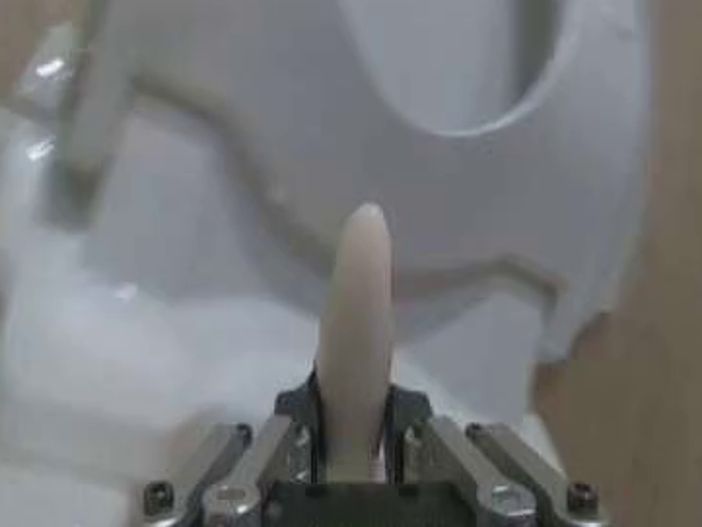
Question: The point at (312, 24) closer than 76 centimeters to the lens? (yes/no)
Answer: yes

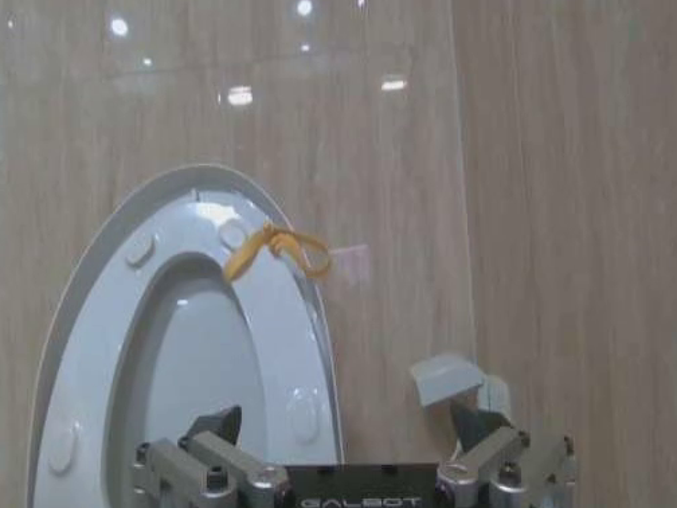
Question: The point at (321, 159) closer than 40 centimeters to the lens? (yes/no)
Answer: no

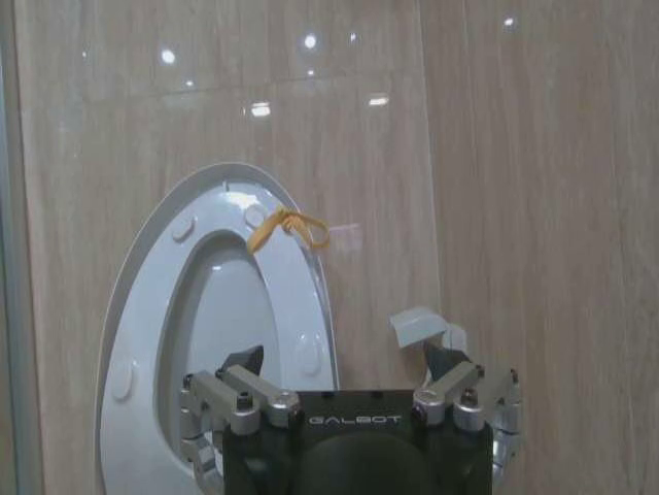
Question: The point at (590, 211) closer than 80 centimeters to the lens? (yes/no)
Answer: yes

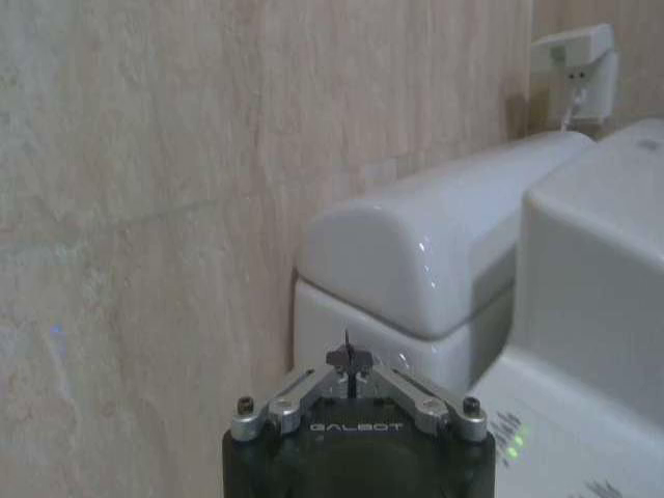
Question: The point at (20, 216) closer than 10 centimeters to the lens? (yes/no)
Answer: no

